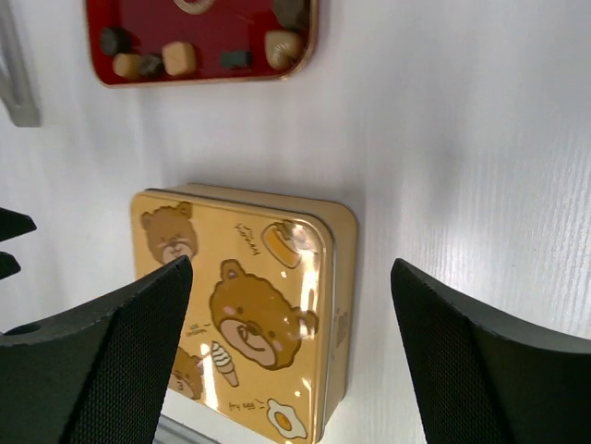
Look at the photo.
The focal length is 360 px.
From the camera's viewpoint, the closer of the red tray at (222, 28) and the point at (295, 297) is the point at (295, 297).
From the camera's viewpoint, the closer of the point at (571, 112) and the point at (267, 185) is the point at (571, 112).
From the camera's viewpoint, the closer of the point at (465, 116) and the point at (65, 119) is the point at (465, 116).
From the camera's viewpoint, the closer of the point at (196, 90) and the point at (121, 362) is the point at (121, 362).
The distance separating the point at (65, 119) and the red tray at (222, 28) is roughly 24.6 cm.
